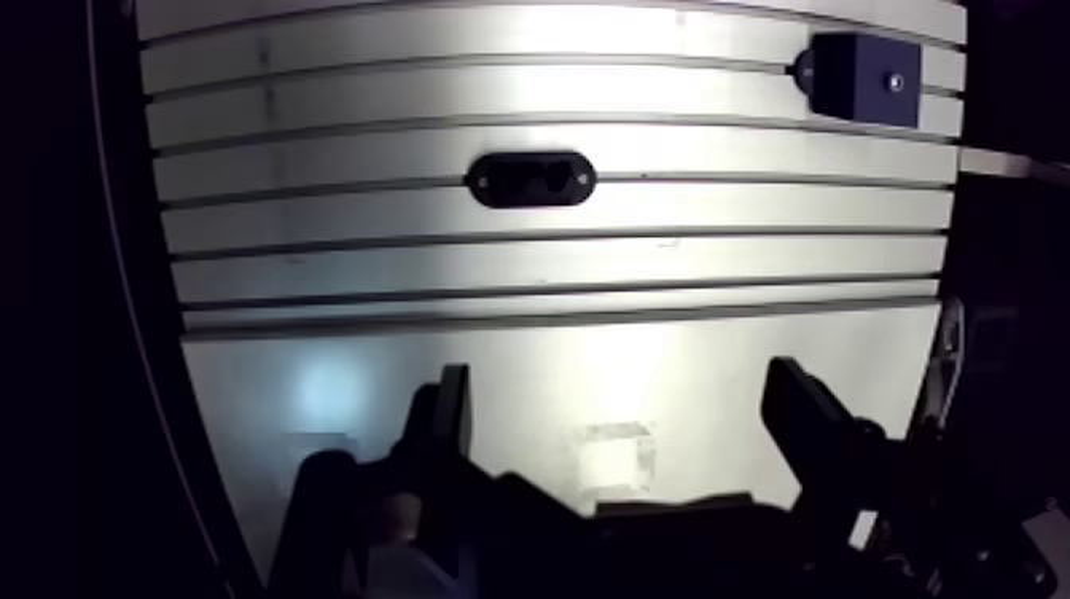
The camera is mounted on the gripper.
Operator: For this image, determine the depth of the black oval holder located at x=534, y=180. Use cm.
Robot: 47.9 centimetres
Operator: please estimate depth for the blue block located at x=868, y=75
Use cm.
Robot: 40.7 centimetres
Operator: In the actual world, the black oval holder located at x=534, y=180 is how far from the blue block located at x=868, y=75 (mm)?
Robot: 293 millimetres
